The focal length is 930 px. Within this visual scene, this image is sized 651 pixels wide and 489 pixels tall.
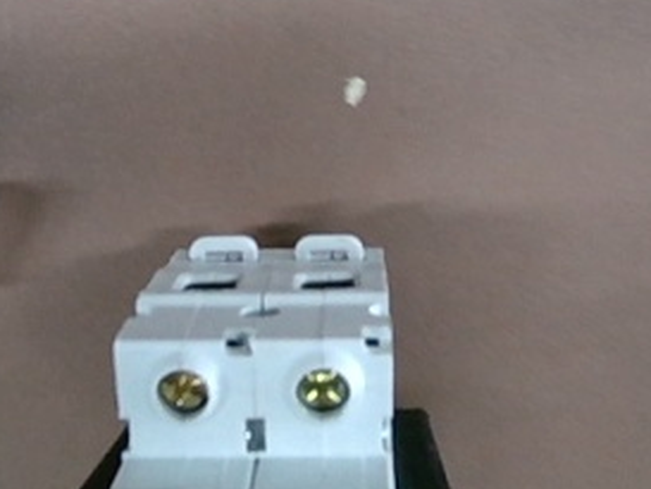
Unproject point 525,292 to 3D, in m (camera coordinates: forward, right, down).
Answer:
(0.177, 0.038, 0.009)

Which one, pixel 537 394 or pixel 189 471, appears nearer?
pixel 189 471

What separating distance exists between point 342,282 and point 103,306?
0.057 meters

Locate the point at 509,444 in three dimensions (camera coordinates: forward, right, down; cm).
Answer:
(18.6, 3.6, 3.9)

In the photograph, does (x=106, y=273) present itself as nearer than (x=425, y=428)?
No

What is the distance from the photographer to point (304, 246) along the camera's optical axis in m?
0.152

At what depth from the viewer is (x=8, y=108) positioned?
16.7 centimetres

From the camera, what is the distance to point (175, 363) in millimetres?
120

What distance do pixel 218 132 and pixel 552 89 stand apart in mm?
62

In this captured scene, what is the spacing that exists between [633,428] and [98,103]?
0.120m

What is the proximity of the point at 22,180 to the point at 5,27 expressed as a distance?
0.028 meters

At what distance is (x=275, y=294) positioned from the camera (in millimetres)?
134

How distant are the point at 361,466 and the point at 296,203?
0.063m

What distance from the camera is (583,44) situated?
0.537 ft

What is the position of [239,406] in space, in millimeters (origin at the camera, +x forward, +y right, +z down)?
(121, -11, 20)

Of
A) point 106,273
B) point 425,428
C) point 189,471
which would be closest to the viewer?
point 189,471

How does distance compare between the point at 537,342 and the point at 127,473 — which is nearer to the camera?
the point at 127,473

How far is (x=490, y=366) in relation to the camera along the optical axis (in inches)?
7.15

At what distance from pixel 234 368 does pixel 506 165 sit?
2.91 inches

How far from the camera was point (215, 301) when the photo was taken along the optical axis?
131 millimetres

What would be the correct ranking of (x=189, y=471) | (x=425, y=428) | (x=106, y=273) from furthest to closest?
(x=106, y=273) → (x=425, y=428) → (x=189, y=471)

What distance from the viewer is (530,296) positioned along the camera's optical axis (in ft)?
0.582

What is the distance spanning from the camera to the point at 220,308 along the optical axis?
0.130 metres
